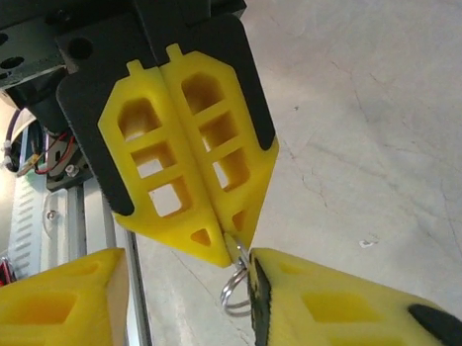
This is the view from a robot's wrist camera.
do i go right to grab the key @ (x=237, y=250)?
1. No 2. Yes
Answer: 2
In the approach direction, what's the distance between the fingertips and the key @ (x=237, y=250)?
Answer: 0.014 m.
